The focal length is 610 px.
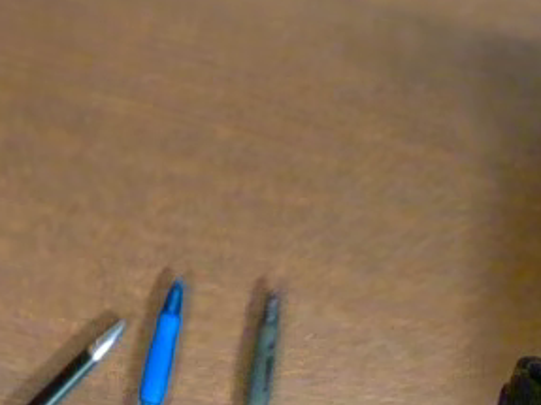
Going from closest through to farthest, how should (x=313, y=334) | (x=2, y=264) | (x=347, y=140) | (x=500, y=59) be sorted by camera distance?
(x=2, y=264)
(x=313, y=334)
(x=347, y=140)
(x=500, y=59)

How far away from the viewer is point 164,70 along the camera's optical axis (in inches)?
12.40

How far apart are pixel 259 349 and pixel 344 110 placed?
0.441 feet

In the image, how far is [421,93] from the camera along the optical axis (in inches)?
13.72

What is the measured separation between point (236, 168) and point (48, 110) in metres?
0.10

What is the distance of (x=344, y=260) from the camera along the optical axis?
0.32 metres

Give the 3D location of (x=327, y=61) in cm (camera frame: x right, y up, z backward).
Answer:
(3.0, 7.8, -33.8)

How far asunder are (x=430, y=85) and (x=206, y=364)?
7.69 inches

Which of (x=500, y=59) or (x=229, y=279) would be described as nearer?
(x=229, y=279)

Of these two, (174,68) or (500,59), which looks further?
(500,59)

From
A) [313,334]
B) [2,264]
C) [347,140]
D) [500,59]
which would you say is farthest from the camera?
[500,59]

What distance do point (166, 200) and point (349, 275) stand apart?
10.1 cm

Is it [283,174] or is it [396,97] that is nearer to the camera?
[283,174]

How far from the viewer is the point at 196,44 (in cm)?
32.2

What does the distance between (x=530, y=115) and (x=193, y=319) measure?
8.83 inches

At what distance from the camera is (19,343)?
0.905ft

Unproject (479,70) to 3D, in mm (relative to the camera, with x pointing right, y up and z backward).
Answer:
(119, 76, -360)

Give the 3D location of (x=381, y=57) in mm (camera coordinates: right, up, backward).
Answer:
(61, 81, -346)

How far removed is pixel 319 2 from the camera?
34.3 centimetres

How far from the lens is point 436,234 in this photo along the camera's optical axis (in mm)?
336

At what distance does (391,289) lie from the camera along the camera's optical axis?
1.063ft

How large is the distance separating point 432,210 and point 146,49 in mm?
175

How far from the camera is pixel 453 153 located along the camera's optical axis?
1.137 ft
